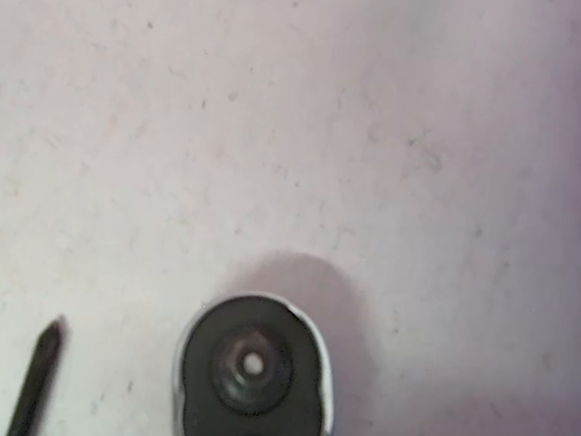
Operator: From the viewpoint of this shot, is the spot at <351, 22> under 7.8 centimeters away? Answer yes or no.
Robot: No.
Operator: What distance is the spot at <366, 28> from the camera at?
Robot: 11.2 centimeters.
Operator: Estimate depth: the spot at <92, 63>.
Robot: 11.1 centimeters.
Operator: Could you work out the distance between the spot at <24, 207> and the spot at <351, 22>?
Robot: 7.4 centimeters.
